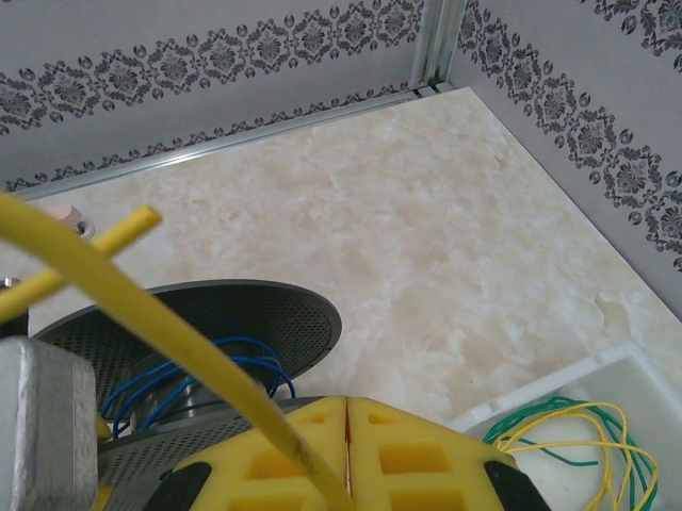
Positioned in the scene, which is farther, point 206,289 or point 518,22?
point 518,22

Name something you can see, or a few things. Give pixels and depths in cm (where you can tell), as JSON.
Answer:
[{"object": "dark grey perforated spool", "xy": [245, 309], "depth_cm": 23.8}, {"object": "thin yellow cable", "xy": [160, 319]}, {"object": "white tray", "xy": [597, 383], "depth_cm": 32.4}]

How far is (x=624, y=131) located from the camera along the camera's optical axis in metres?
0.401

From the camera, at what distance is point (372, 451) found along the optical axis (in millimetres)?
68

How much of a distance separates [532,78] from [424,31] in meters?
0.186

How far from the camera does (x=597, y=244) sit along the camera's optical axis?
1.486ft

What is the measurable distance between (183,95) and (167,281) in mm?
263

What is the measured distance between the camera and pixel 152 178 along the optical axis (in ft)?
1.641

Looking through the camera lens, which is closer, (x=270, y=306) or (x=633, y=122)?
(x=270, y=306)

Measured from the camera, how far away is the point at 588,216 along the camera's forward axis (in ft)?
1.550

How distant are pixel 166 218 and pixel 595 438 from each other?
464mm

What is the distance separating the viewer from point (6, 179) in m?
0.533

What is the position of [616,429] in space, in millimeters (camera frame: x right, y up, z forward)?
(221, -136, 332)

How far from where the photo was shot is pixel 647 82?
368 millimetres

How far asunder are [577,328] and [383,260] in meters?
0.198

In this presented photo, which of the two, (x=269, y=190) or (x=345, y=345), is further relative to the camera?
(x=269, y=190)

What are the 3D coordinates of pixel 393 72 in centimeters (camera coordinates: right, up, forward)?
(8.0, 28.6, 63.7)

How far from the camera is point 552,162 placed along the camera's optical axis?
0.498 metres
